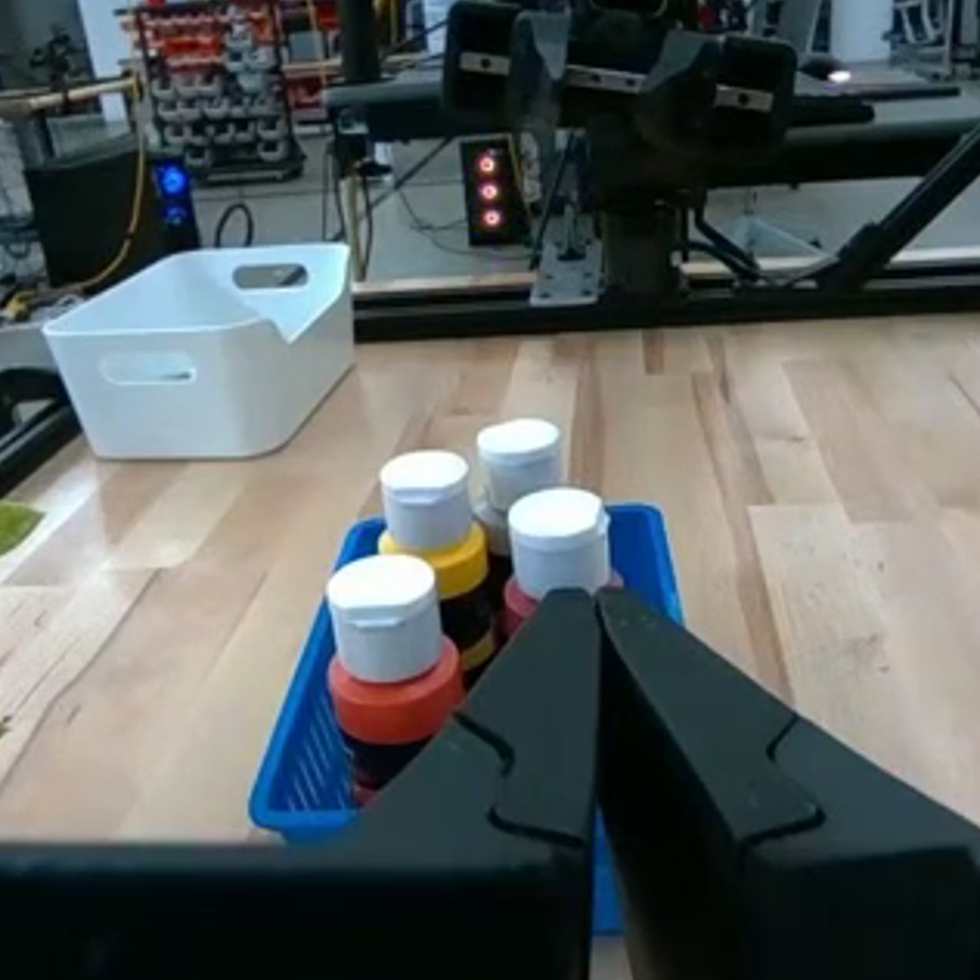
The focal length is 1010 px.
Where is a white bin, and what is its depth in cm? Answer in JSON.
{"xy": [200, 361], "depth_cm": 55.5}
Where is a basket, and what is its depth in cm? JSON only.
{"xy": [302, 804], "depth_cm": 27.3}
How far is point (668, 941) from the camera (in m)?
0.075
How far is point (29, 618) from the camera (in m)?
0.444
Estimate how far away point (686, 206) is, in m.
0.715
